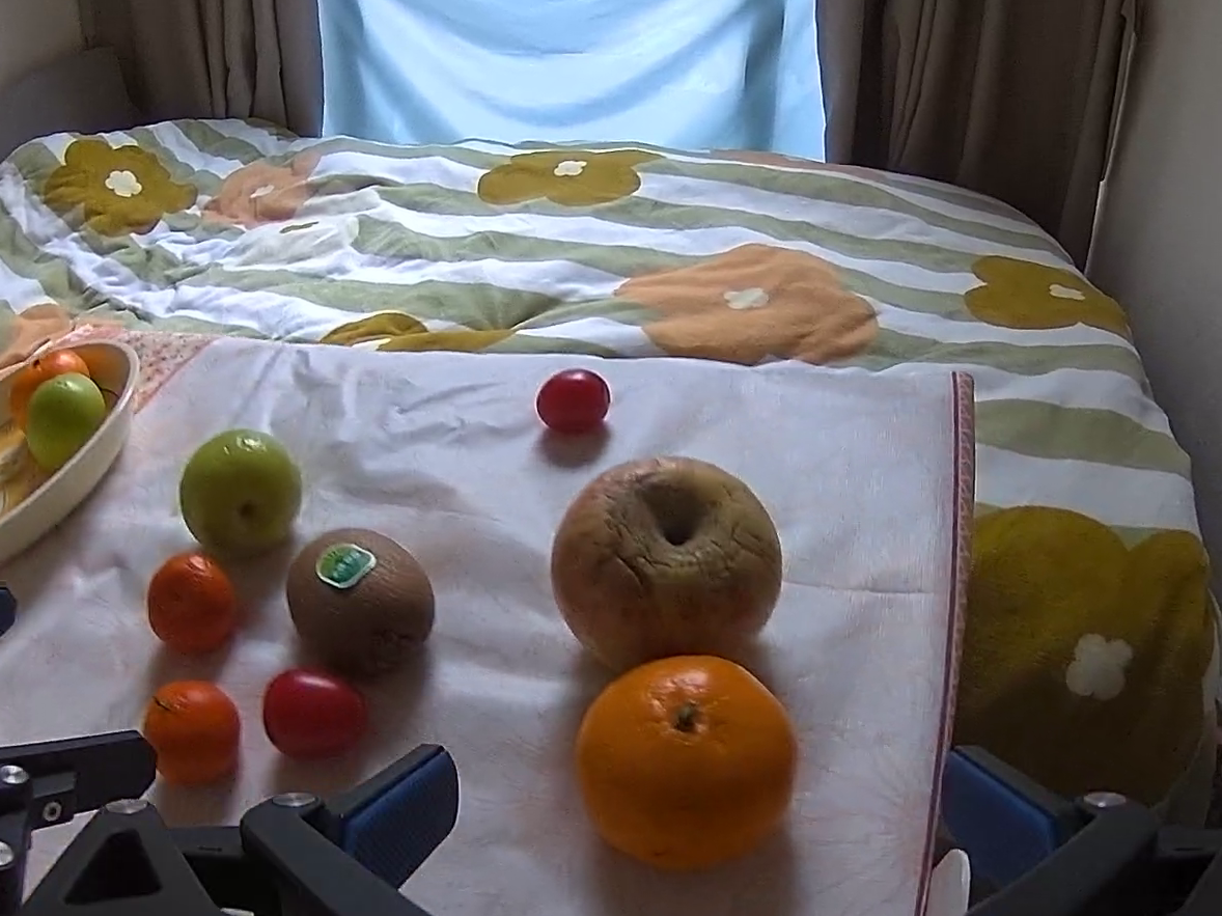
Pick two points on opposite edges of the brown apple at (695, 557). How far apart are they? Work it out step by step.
Real size ≈ 7.0 cm
Edge pixels: (550, 573), (780, 548)
Apparent size = √((780 - 550)² + (573 - 548)²) = 231 px
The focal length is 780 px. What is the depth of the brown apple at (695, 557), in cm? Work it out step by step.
Distance = focal length · real size / apparent size = 780 · 7.0 / 231 = 23.6 cm
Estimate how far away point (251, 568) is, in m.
0.283
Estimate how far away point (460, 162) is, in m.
1.094
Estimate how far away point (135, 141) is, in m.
1.042
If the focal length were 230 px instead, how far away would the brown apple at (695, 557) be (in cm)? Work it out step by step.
Distance = focal length · real size / apparent size = 230 · 7.0 / 231 = 7.0 cm
